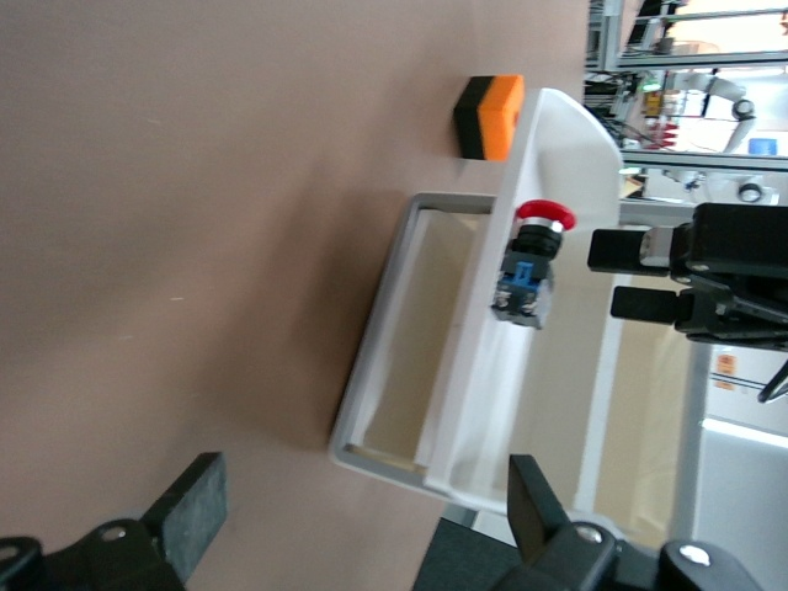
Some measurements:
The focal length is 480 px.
the red-capped button approach depth from the gripper tips:
190 millimetres
the red-capped button L/R of the jaws:
Right
